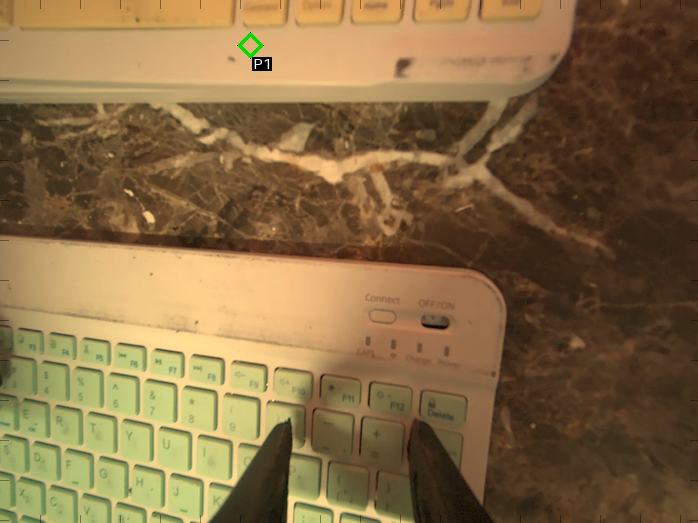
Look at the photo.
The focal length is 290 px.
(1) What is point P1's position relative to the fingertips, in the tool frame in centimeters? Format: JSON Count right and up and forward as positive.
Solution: {"right_cm": -3.1, "up_cm": 10.5, "forward_cm": 4.6}
